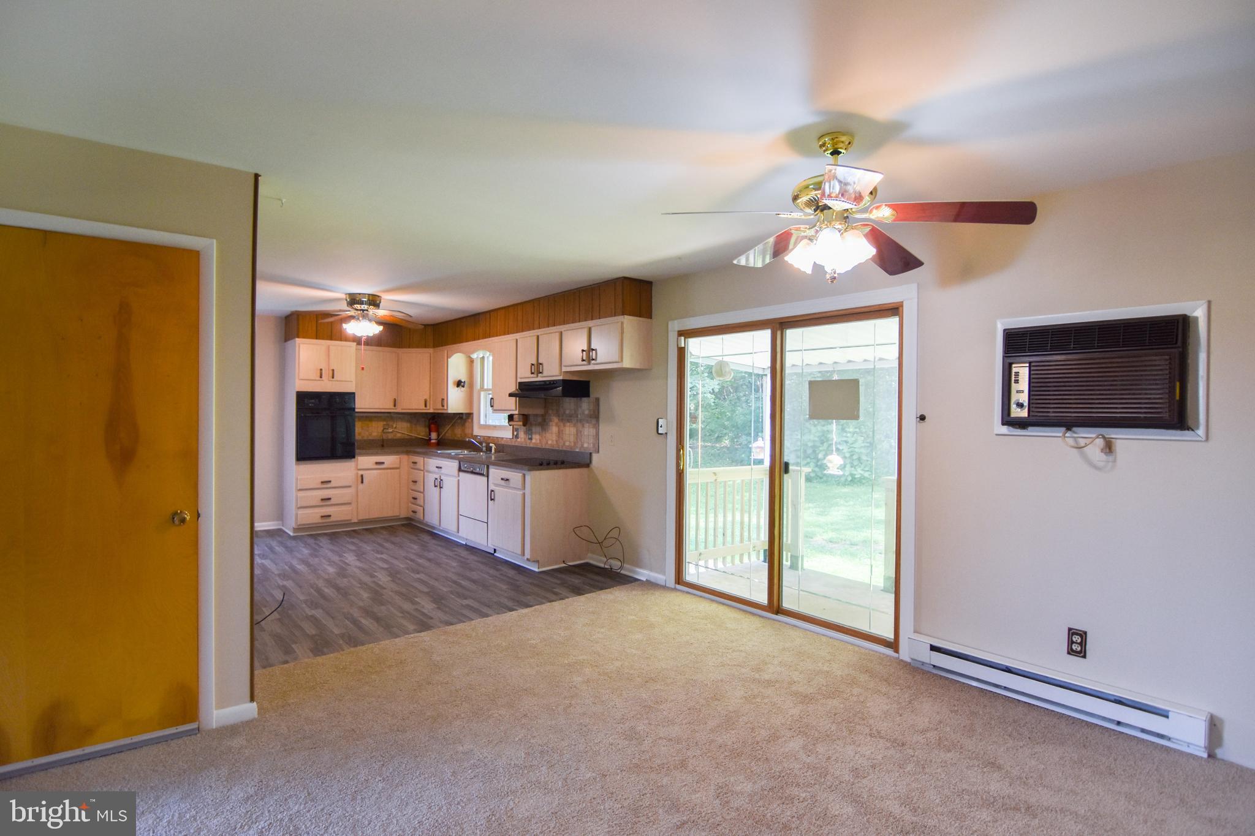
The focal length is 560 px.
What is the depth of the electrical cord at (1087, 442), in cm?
263.1
